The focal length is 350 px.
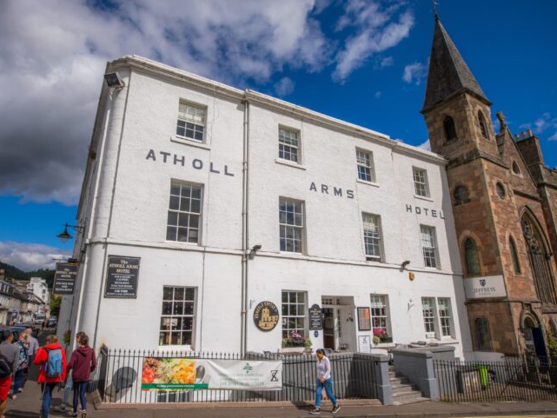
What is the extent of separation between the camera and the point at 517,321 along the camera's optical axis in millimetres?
16744

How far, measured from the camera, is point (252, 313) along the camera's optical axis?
12.2m

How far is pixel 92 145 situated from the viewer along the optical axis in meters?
16.8

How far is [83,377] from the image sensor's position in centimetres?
741

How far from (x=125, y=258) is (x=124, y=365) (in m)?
3.04

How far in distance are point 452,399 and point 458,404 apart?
80cm

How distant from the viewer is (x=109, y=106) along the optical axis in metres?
12.5

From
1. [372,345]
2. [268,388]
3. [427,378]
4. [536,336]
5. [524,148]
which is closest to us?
[268,388]

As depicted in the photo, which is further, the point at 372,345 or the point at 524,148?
the point at 524,148

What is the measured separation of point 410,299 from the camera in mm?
16351

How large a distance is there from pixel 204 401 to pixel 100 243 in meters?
5.52

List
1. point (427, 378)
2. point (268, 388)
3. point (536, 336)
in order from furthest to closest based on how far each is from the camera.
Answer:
point (536, 336) → point (427, 378) → point (268, 388)

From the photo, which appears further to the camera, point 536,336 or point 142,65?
point 536,336

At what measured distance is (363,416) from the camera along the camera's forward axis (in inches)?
355

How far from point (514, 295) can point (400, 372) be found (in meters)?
8.95

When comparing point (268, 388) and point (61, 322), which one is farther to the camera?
point (61, 322)

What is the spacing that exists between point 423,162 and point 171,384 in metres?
17.2

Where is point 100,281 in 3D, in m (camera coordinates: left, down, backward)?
(5.28, 2.15, -10.39)

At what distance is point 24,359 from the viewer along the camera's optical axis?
9.98 m

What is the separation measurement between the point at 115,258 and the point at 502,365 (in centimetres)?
1599

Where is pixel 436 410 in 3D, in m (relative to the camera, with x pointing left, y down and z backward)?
(-4.48, 5.70, -9.95)

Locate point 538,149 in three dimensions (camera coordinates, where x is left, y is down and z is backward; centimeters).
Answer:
(-1922, -440, -2549)

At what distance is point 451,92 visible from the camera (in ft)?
71.1
